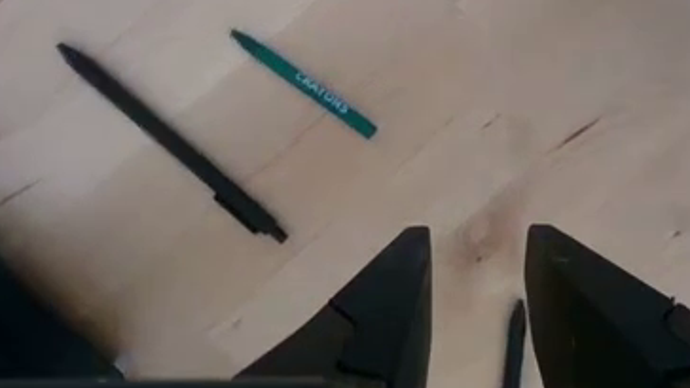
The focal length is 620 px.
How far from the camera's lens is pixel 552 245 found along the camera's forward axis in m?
0.093

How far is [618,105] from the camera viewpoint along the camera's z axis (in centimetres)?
32.9

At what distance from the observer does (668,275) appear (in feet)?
1.153

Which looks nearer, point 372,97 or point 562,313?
point 562,313

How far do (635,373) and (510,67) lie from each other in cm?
28.5

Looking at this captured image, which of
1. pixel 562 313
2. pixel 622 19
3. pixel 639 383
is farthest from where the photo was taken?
pixel 622 19

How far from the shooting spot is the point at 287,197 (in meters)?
0.336

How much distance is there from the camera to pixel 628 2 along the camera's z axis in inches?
12.50

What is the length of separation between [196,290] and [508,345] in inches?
7.05

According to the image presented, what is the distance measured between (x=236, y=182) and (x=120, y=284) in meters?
0.082

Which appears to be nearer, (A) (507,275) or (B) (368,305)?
(B) (368,305)

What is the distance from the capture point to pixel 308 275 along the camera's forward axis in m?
0.345

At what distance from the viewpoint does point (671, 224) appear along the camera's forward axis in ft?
1.131

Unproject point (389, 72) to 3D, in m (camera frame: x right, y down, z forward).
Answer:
(0.024, -0.065, 0.324)

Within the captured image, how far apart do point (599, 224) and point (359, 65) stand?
0.166 meters

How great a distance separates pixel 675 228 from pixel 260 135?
246 millimetres

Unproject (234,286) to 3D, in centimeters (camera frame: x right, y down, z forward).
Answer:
(-5.9, 5.0, 34.5)

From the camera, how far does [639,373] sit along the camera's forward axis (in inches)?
2.31

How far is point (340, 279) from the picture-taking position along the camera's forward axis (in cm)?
34.6

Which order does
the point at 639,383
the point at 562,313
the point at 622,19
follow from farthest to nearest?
1. the point at 622,19
2. the point at 562,313
3. the point at 639,383

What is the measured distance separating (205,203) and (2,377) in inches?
4.69

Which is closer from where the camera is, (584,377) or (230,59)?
(584,377)

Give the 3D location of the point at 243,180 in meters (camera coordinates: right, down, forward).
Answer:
(-0.052, -0.008, 0.334)
